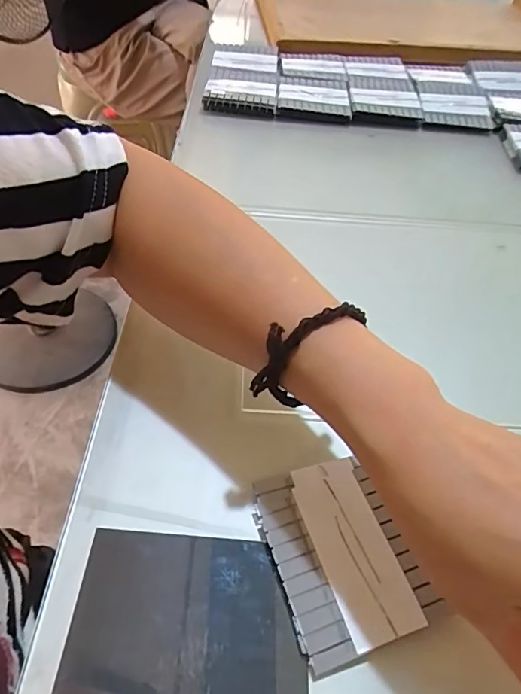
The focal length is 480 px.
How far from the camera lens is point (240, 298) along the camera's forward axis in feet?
0.726

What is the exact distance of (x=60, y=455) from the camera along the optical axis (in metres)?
1.100

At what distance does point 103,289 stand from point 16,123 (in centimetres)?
122.5

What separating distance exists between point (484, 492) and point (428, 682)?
99 mm

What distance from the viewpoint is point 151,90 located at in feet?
3.879

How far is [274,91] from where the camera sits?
54.7 cm

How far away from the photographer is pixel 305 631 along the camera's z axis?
0.215m

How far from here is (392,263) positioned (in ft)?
1.549

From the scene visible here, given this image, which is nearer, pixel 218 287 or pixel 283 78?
pixel 218 287

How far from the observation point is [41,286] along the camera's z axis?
0.823ft

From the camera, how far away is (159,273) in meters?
0.250

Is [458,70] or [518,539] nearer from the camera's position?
[518,539]

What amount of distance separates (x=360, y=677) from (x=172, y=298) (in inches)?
7.77

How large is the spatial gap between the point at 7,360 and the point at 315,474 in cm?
118.0

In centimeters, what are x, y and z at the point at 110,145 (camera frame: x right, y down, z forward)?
(-7.8, -10.5, 25.1)

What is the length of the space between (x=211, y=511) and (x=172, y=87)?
1.167m

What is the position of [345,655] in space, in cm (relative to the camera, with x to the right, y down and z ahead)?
(3.7, 13.4, 20.9)

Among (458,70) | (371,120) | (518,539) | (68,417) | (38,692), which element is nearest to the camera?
(518,539)

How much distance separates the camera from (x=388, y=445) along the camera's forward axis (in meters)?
0.188

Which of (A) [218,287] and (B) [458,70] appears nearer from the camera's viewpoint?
(A) [218,287]

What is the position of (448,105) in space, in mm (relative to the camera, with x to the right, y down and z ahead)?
(222, -285, 567)

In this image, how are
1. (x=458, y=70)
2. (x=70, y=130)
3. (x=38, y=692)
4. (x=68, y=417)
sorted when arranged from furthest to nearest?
(x=68, y=417) → (x=458, y=70) → (x=70, y=130) → (x=38, y=692)

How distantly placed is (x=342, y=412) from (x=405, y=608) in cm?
9.9
